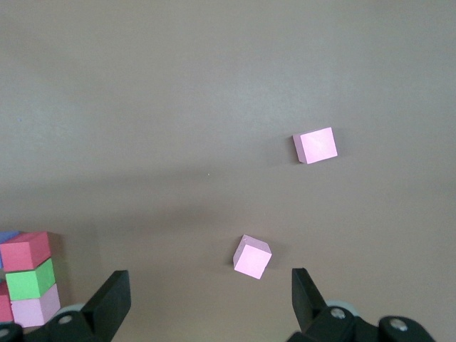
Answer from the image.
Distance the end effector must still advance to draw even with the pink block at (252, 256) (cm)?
38.9
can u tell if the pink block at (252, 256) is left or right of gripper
right
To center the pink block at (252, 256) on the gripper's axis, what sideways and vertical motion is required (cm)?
6.2 to the right, then 16.0 down
